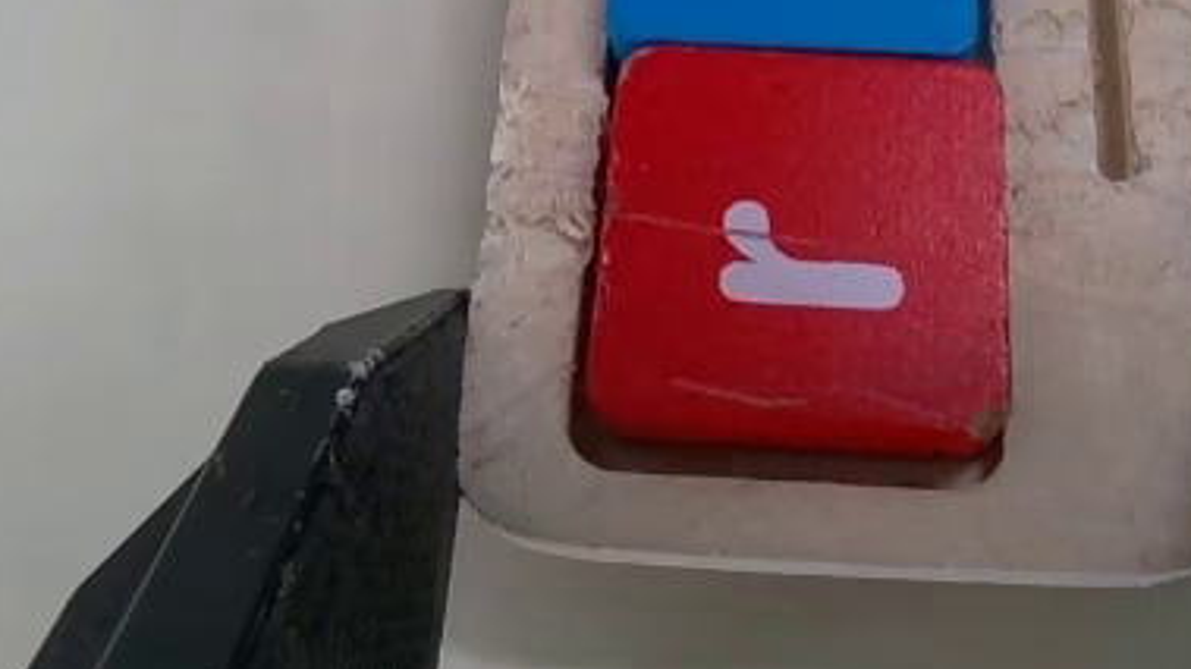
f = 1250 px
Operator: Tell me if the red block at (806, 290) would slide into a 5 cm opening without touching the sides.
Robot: Yes
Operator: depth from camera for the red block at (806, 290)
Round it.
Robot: 4 in
